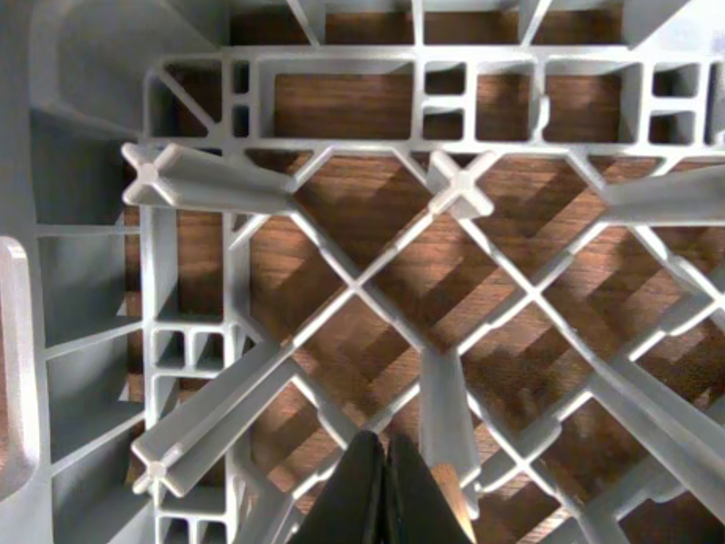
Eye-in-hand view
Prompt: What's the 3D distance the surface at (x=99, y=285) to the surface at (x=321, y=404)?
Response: Close to 82 mm.

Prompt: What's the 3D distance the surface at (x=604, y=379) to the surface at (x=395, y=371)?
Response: Close to 69 mm.

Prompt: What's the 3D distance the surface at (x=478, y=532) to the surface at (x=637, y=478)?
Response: Close to 59 mm.

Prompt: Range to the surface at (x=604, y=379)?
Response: That's 149 mm.

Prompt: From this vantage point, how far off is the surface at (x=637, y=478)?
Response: Its depth is about 164 mm.

